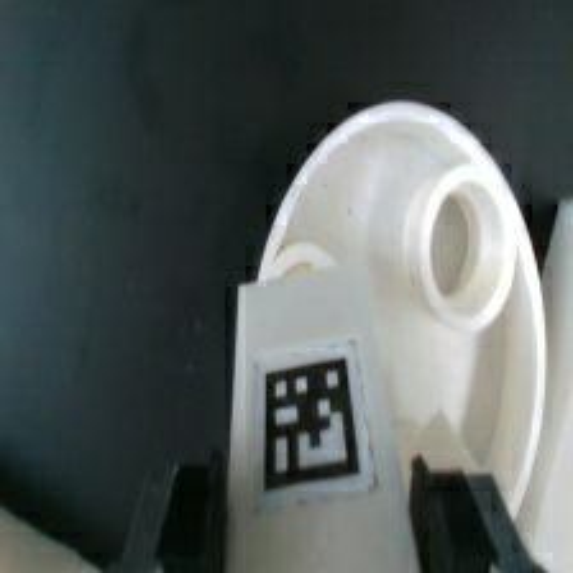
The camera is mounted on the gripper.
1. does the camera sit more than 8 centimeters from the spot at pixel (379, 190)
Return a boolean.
true
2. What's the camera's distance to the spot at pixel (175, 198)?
The distance between the lens and the spot at pixel (175, 198) is 16.0 centimeters.
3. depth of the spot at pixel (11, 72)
The spot at pixel (11, 72) is at a depth of 15.5 centimeters.
